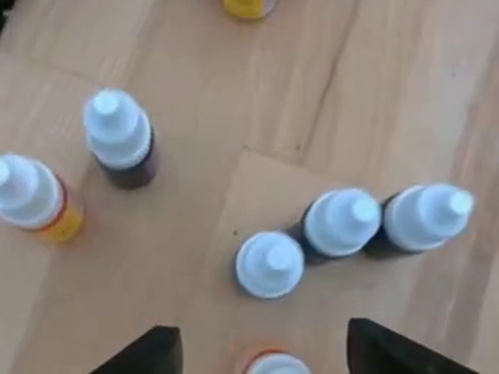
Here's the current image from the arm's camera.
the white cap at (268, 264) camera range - 0.11 metres
